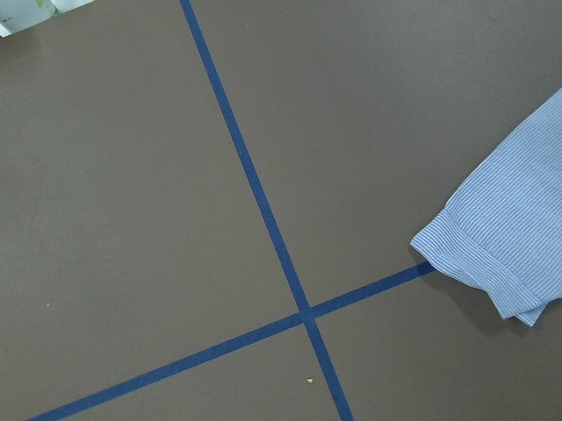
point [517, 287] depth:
33.4cm
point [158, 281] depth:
37.6cm
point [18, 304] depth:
38.3cm
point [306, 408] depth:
34.0cm
